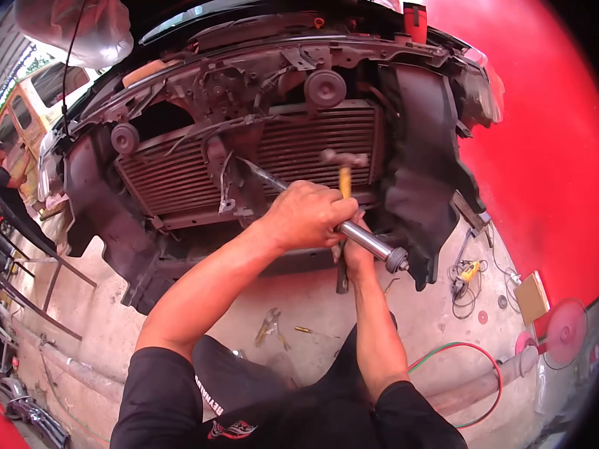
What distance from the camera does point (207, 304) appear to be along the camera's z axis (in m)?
0.27

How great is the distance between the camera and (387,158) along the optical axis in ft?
1.66

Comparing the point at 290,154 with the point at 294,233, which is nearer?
the point at 294,233

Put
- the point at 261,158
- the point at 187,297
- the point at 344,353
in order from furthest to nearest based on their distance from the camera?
the point at 344,353
the point at 261,158
the point at 187,297

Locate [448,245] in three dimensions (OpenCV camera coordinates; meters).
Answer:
(0.962, 0.118, 1.240)

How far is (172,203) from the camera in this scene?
0.54m

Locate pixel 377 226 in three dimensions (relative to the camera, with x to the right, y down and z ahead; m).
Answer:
(0.236, 0.005, 0.665)

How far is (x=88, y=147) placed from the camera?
12.16 inches

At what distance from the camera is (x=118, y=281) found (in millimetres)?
1249

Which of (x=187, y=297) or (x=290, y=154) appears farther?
(x=290, y=154)

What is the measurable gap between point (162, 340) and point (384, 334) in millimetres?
378

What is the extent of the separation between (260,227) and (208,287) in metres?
0.11

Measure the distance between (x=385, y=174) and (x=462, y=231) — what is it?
3.830 feet

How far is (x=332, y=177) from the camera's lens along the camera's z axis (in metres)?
0.54

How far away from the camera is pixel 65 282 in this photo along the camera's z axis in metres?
1.18

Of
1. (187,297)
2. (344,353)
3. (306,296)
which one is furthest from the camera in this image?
(306,296)

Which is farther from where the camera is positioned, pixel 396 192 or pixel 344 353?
pixel 344 353

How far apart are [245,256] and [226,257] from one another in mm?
25

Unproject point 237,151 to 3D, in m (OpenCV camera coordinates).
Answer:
(-0.119, -0.145, 0.424)

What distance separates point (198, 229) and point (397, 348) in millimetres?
754

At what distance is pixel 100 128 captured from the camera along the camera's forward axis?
0.33m

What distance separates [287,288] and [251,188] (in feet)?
2.62

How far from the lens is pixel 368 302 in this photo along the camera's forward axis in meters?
0.40
